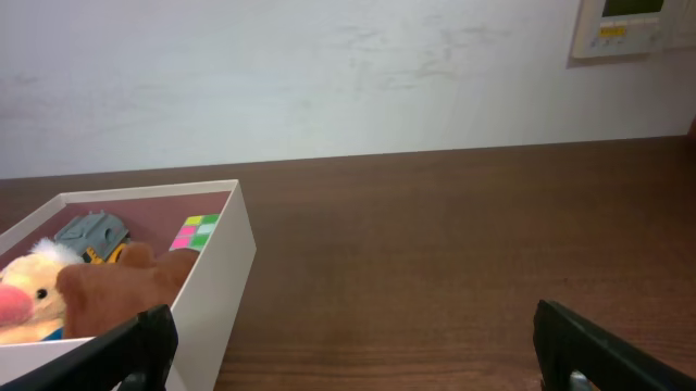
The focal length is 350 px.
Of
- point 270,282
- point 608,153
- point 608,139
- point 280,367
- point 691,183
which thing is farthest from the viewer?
point 608,139

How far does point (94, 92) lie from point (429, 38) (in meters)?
0.54

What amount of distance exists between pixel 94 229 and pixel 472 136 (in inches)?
21.40

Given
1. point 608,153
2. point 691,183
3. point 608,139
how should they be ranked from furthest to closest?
point 608,139 > point 608,153 > point 691,183

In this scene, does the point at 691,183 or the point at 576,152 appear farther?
the point at 576,152

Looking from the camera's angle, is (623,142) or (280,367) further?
(623,142)

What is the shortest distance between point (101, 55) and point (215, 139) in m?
0.21

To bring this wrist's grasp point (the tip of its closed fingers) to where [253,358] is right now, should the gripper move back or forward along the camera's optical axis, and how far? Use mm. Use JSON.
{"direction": "forward", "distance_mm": 186}

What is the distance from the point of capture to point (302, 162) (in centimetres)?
61.4

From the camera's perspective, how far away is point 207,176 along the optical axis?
59.2 centimetres

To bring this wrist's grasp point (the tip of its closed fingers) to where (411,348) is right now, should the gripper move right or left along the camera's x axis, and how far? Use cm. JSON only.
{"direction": "right", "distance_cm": 5.3}

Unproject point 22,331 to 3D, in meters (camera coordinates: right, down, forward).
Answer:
(-0.227, 0.097, 0.246)

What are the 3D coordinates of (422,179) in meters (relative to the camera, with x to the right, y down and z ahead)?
(0.115, -0.021, 0.524)

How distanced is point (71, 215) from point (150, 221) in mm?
75

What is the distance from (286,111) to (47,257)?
1.275 ft

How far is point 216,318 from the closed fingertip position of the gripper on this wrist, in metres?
0.22

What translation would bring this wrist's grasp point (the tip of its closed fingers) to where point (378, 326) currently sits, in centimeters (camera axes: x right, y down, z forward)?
(2.9, 7.8, 20.5)

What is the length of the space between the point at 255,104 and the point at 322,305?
0.38m

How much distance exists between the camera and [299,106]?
1.900 feet

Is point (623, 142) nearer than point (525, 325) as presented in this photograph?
No

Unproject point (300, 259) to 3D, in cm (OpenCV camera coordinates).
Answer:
(-4.8, 7.1, 38.5)

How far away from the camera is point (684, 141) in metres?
0.57

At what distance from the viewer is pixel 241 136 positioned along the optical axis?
605mm

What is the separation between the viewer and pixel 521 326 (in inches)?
11.38

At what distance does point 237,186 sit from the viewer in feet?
1.16

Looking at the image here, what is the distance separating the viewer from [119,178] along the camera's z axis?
60.9 centimetres

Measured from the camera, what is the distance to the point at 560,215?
0.42 meters
